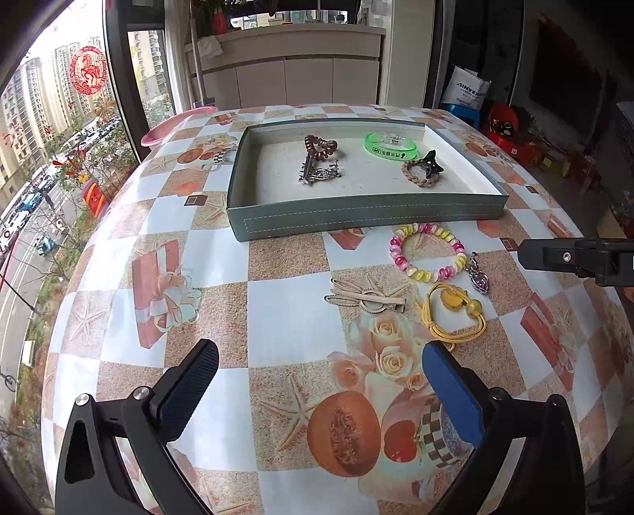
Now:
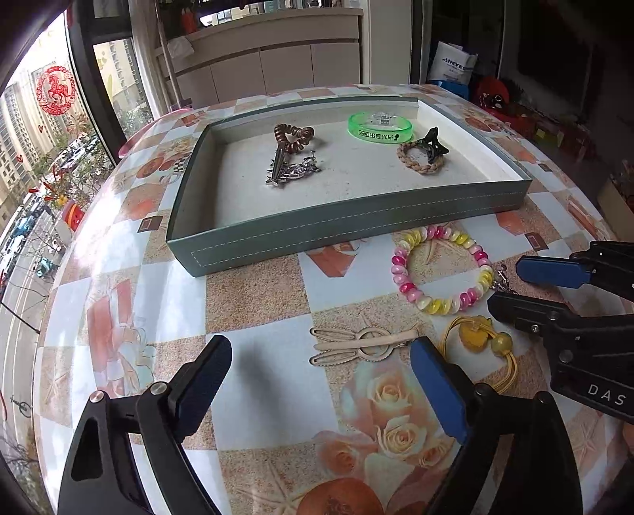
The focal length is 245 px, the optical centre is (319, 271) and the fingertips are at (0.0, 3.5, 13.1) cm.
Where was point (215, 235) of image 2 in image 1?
[263, 209]
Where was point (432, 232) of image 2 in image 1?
[421, 227]
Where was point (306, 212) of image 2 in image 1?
[332, 200]
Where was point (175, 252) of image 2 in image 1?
[230, 218]
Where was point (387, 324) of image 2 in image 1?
[384, 283]
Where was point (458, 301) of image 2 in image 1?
[437, 274]
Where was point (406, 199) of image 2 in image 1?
[403, 200]
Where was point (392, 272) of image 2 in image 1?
[390, 250]
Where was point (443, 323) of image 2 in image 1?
[426, 287]
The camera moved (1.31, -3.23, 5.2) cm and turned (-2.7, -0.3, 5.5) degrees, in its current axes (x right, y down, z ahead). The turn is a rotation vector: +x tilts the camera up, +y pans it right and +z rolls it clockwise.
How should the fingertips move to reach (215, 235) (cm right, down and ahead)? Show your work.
In image 1: (263, 209)
Lens distortion: too large to triangulate
Estimated depth ≈ 12.5 cm
Right of the camera ≈ -5.7 cm
Down from the camera ≈ -2.0 cm
From the fingertips = (right, down, depth) - fingertips = (-5.7, -2.0, 12.5) - (0.0, 3.5, 13.1) = (-5.7, -5.5, -0.6) cm
Between the fingers? no
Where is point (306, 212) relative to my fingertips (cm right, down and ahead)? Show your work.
In image 1: (332, 200)
Lens distortion: small
Without the rotation = (332, 200) rotated by (2.7, 0.3, -5.5) degrees = (326, 186)
Parallax in y = 186 - 212 = -26 px
Pixels from centre = 186 - 271 = -85 px
Depth = (focal length × move down - pixels from centre × move ahead) / parallax = (245 × (-3.23) - (-85) × 5.2) / (-26) = (-791.35 - (-442)) / (-26) = -349.35 / (-26) = 13.4 cm
Right of the camera = (x - centre x) × depth / focal length = (306 - 319) × 13.4 / 245 = -0.7 cm
Down from the camera = (y - centre y) × depth / focal length = (212 - 271) × 13.4 / 245 = -3.2 cm
From the fingertips = (right, down, depth) - fingertips = (-0.7, -3.2, 13.4) - (0.0, 3.5, 13.1) = (-0.7, -6.7, 0.3) cm
Between the fingers? no
